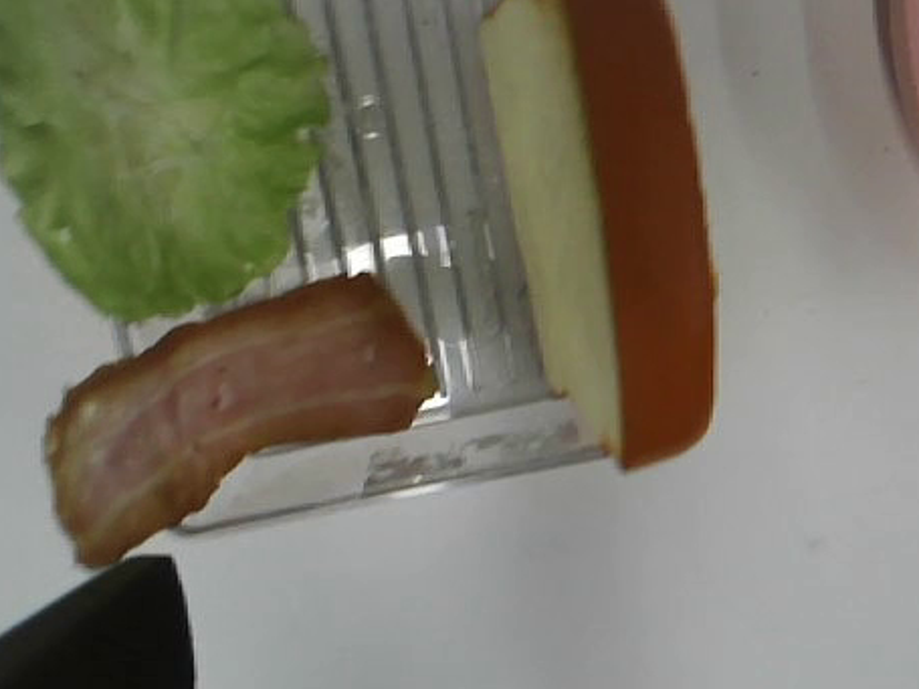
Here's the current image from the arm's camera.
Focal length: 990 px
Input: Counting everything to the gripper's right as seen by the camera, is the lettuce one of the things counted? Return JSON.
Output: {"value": "no"}
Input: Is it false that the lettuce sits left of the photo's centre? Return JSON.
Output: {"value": "no"}
